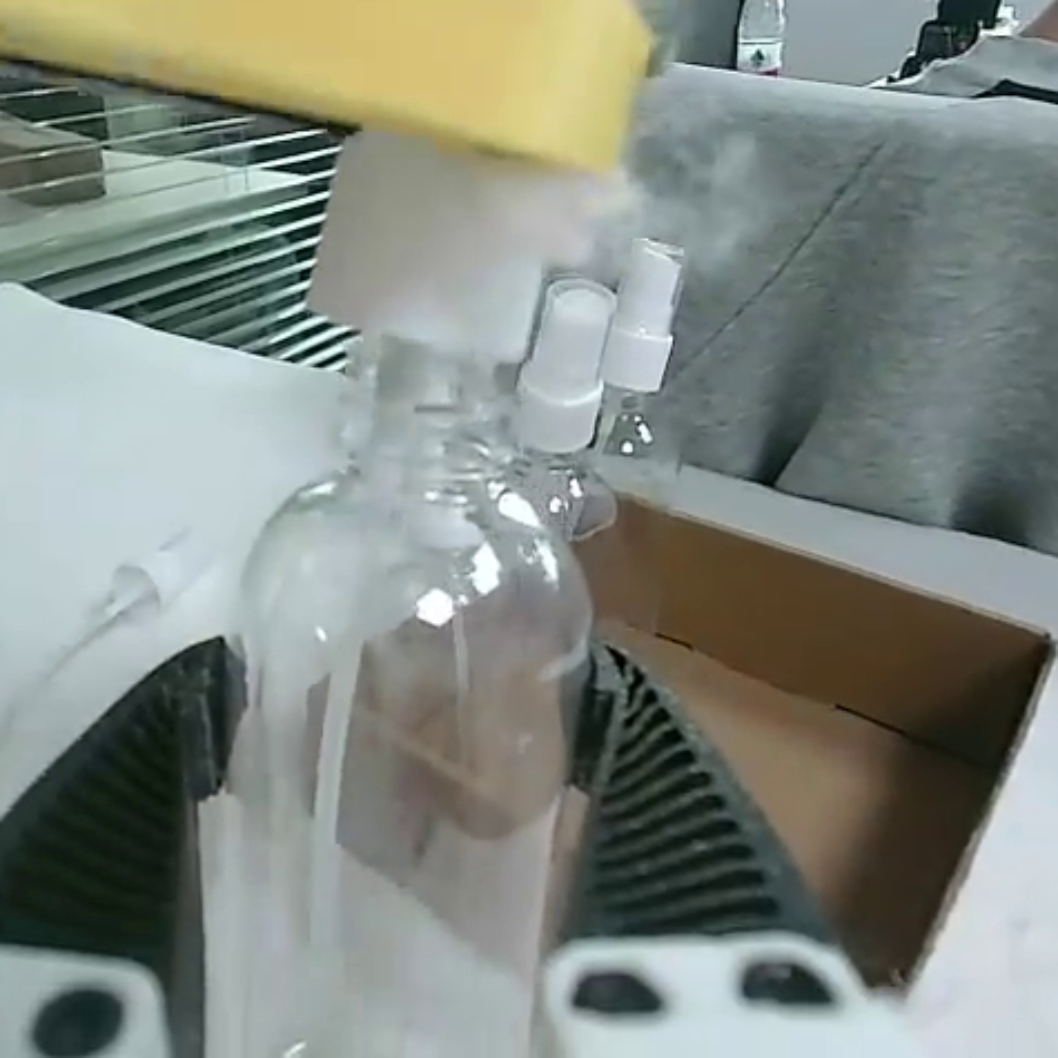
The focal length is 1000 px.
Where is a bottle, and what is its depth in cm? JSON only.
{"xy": [560, 384], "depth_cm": 26.1}
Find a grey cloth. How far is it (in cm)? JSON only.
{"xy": [896, 321], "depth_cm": 39.9}
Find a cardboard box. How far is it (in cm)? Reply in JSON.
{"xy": [867, 702], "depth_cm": 31.7}
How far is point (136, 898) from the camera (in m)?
0.090
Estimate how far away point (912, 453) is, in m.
0.430
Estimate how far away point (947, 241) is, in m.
0.370
